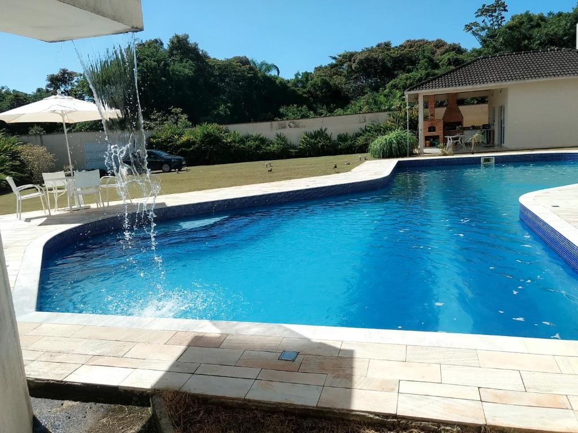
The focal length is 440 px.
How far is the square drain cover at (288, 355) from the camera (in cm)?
290.7
